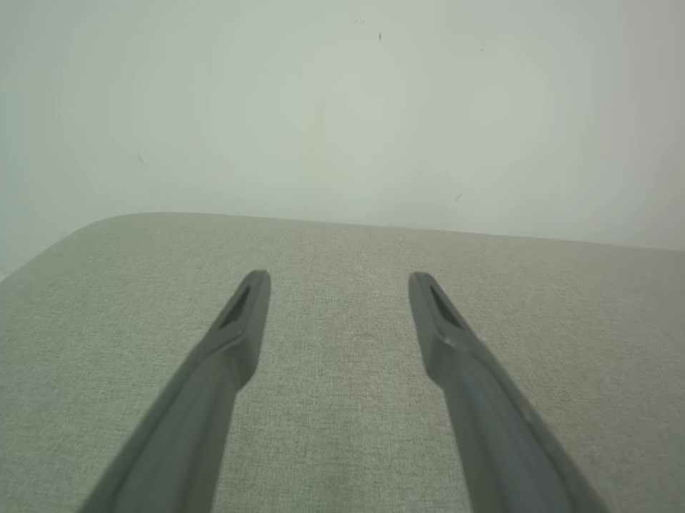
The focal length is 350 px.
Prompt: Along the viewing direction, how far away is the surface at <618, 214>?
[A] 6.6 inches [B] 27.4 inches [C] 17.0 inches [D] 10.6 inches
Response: [B]

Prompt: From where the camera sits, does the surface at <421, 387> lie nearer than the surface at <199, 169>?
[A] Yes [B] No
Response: [A]

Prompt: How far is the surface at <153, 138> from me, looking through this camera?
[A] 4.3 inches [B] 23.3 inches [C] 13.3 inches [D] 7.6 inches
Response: [B]

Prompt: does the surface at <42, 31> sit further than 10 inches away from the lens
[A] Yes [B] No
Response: [A]

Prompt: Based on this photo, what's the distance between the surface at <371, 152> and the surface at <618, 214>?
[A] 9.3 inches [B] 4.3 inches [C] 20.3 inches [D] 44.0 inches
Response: [C]

